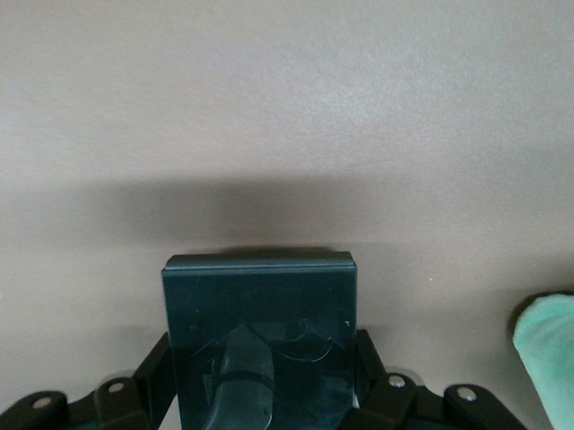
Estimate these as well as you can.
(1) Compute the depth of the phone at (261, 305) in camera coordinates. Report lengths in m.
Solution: about 0.131 m
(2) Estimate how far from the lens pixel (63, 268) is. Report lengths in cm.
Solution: about 16.0 cm
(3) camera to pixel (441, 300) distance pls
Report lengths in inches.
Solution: about 6.3 in
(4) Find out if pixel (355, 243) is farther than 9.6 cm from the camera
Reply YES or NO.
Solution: YES
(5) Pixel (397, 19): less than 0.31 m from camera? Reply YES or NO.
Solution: YES
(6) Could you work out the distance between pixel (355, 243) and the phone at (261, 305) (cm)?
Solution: about 5.2 cm
